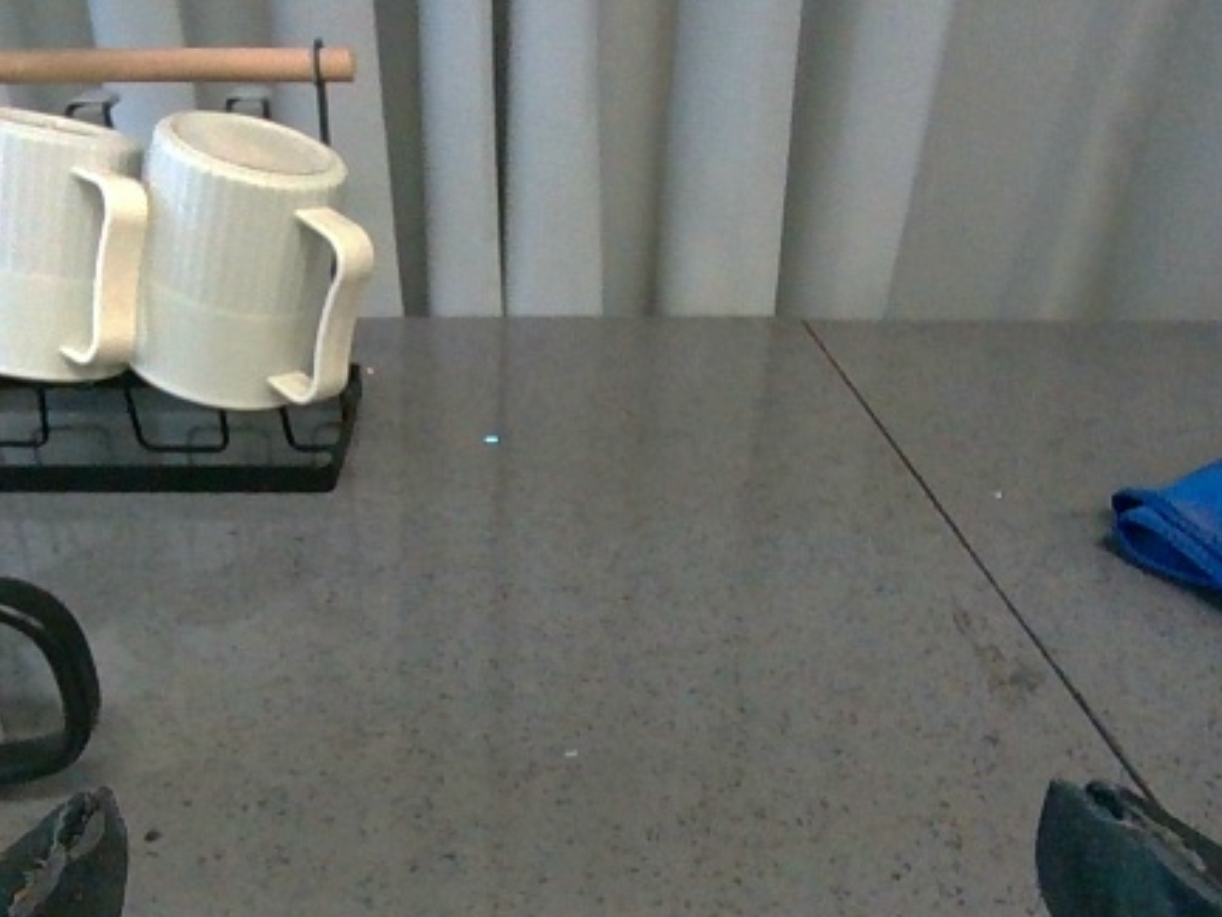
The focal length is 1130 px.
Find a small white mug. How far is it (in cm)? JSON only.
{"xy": [41, 213], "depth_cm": 43.6}
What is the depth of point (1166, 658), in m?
0.389
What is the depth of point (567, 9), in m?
0.633
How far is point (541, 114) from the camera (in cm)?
66.9
